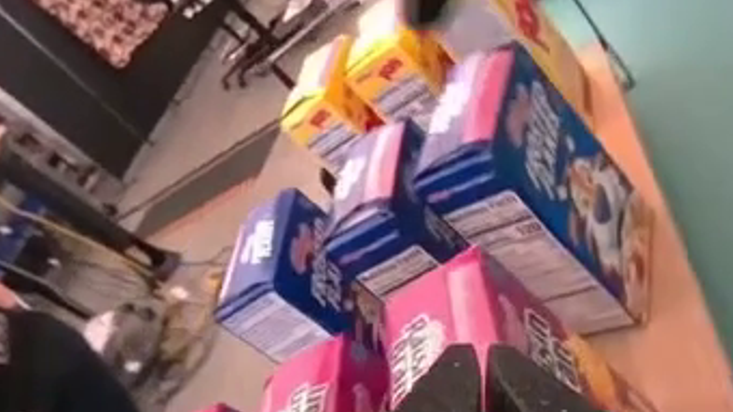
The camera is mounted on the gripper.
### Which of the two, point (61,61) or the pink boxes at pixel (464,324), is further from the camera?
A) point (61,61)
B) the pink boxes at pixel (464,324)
A

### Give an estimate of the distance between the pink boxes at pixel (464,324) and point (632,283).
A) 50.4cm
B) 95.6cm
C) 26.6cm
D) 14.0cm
D

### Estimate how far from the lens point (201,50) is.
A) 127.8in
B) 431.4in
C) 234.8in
C

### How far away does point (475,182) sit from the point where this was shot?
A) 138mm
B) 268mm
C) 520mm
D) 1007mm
B

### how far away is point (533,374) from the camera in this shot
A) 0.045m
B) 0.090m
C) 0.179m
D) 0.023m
B

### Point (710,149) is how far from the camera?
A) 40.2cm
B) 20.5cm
A

